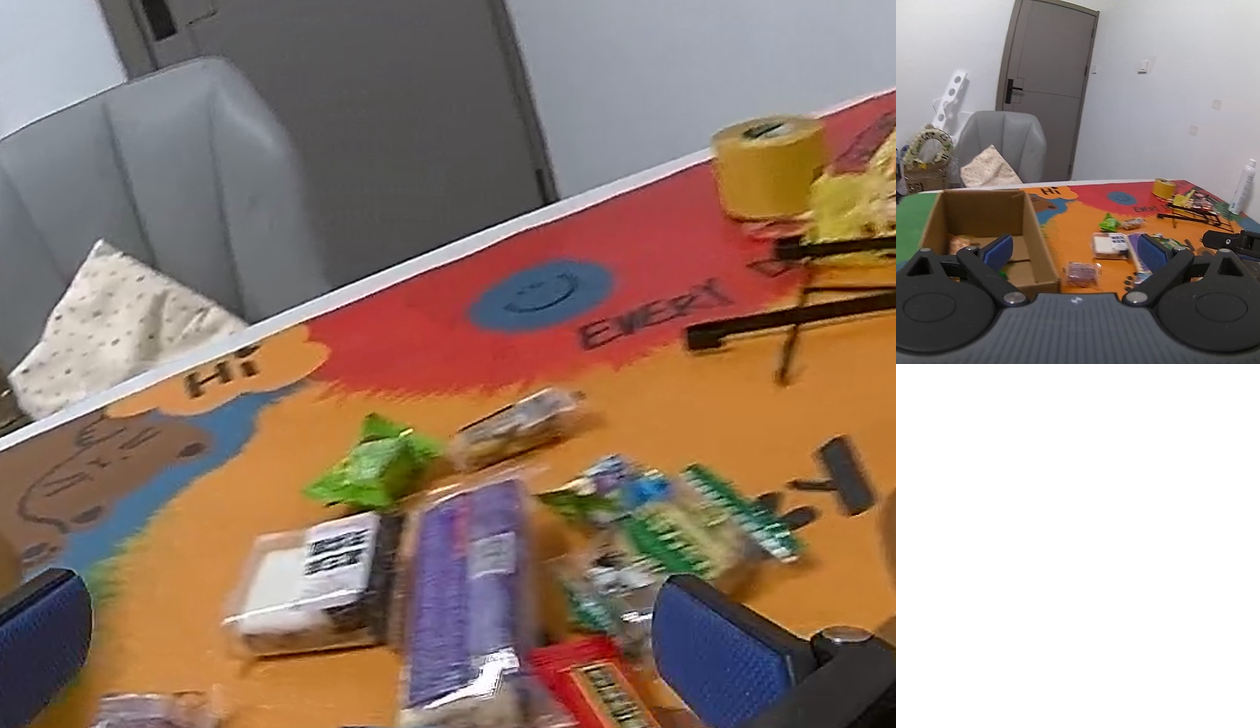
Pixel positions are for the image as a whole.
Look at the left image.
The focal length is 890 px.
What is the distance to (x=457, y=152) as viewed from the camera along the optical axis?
6.986 feet

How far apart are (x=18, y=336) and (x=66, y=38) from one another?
1.007m

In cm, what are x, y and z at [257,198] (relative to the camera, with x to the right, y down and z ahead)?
(-23.0, -20.2, 106.8)

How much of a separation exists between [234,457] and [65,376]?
0.646 meters

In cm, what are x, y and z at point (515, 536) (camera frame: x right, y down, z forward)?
(2.6, 6.4, 33.0)

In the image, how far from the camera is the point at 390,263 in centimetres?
217.8

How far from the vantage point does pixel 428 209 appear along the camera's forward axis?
7.092 ft

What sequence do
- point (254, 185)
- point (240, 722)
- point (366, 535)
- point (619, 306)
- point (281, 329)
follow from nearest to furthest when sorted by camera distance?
point (240, 722), point (366, 535), point (619, 306), point (281, 329), point (254, 185)

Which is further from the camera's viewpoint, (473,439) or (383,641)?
(473,439)

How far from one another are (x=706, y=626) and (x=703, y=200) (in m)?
0.558

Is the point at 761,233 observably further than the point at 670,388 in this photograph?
Yes

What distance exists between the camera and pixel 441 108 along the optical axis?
2.077 meters

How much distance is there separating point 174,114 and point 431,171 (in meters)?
1.093

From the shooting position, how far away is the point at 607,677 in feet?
0.892

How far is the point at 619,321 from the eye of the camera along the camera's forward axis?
0.508m

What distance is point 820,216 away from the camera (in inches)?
19.64

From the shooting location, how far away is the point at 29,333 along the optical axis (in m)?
1.065
